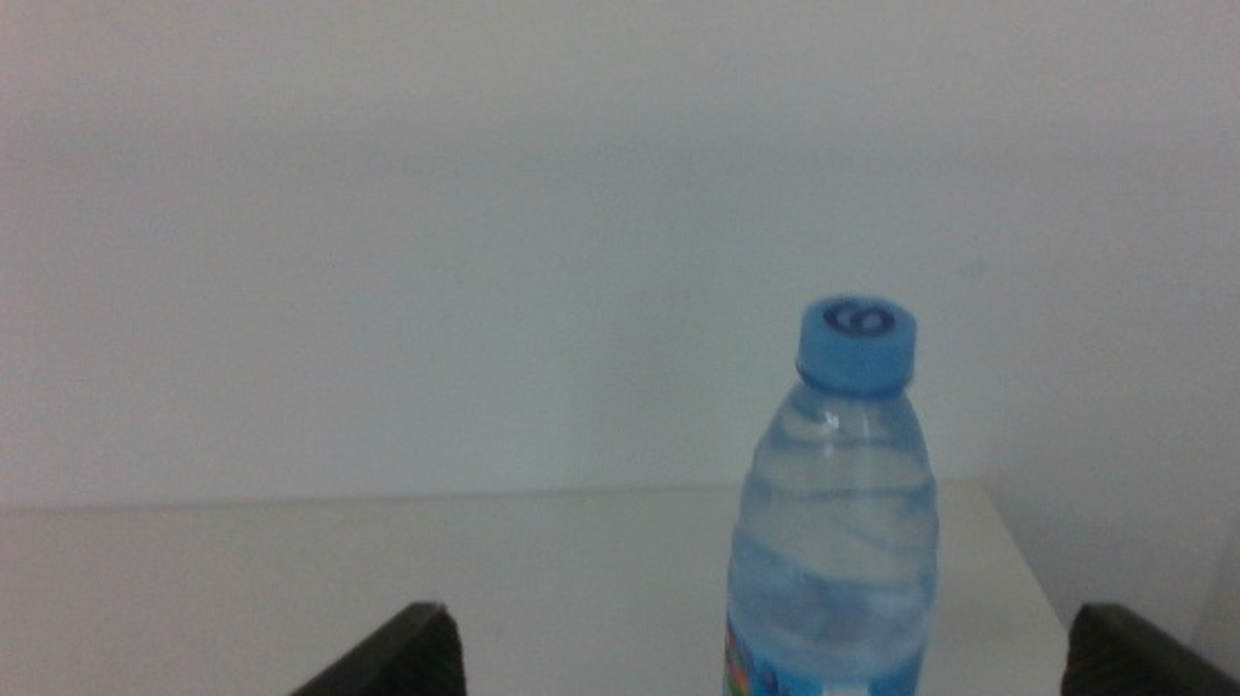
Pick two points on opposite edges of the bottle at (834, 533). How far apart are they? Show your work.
Real span: about 6.0 cm
Edges: (735, 528), (937, 540)
Apparent span = sqrt((937 - 735)^2 + (540 - 528)^2) = 202 px
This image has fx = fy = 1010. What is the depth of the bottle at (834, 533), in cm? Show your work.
Depth = focal length * real span / apparent span = 1010 * 6.0 / 202 = 30.0 cm
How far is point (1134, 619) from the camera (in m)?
0.111
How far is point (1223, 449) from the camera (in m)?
0.507
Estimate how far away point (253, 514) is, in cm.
44.8
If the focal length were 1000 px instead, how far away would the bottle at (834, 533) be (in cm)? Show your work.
Depth = focal length * real span / apparent span = 1000 * 6.0 / 202 = 29.7 cm
